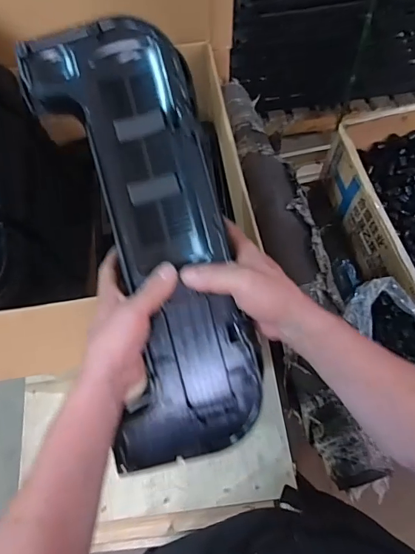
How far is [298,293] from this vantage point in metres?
0.44

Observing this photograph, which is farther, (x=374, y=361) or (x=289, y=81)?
(x=289, y=81)

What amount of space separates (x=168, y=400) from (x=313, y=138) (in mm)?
1804

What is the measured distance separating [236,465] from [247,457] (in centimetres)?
2.8

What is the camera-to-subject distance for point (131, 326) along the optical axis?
430 millimetres

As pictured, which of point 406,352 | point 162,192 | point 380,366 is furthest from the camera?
point 406,352

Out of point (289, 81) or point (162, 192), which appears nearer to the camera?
point (162, 192)

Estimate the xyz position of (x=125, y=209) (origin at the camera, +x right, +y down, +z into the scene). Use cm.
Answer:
(-9.2, -7.5, 47.5)

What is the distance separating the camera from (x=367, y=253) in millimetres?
919

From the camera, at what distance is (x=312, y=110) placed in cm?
196.3

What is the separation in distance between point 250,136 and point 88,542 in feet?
2.54

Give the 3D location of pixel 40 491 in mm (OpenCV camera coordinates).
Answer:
(-147, 188, 373)

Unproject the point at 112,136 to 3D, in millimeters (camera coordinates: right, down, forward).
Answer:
(-106, -156, 472)

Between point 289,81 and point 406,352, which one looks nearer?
point 406,352

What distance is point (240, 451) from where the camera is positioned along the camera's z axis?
0.83 m

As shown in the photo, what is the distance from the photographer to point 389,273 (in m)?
0.85

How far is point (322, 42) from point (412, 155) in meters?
1.04

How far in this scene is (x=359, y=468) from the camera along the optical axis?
64.2 cm

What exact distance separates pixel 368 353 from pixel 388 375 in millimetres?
28

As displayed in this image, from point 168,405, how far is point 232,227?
216 mm

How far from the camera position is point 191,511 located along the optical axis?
2.701 feet

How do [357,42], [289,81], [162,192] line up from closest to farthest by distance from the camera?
[162,192], [357,42], [289,81]

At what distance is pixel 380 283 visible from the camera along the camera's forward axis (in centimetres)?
78.4
